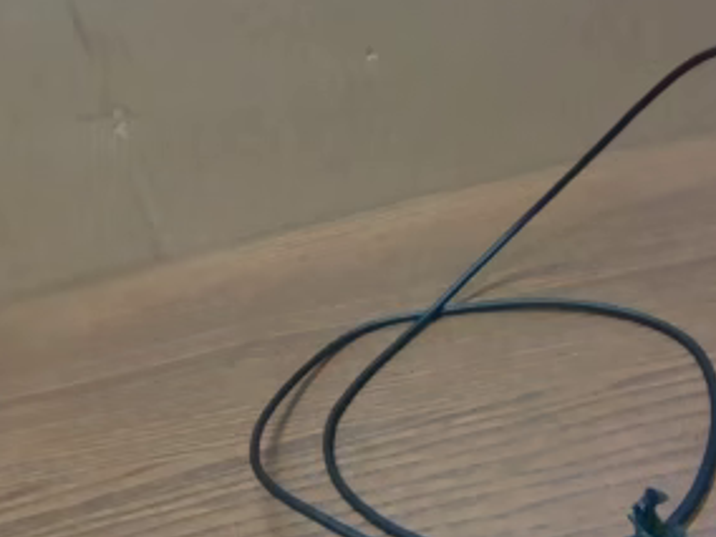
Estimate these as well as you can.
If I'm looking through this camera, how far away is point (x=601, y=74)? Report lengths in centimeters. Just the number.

60.2

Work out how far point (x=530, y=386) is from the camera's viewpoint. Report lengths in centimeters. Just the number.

40.7

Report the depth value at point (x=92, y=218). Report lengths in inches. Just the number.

24.8

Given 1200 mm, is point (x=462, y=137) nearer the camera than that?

Yes

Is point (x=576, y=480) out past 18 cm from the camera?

Yes

